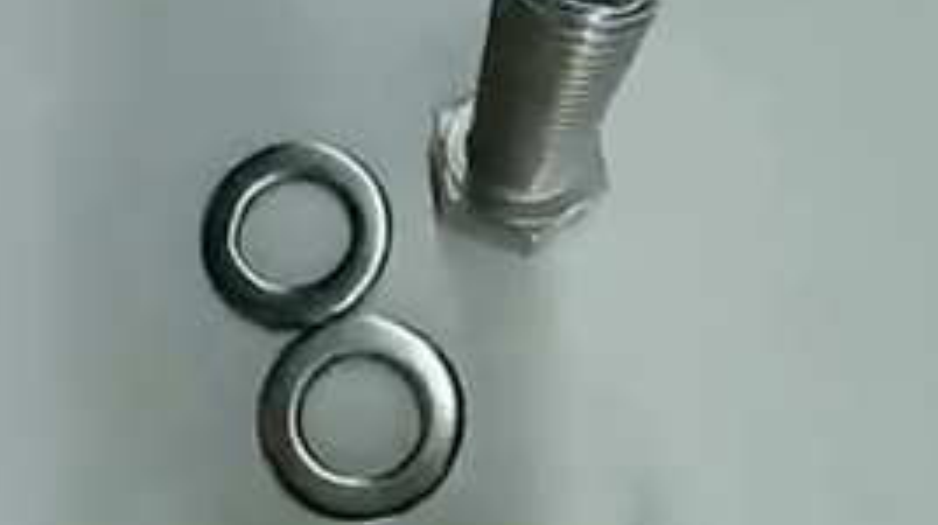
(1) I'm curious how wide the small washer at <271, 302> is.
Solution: 3.6 cm
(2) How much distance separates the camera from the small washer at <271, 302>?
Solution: 13.4 cm
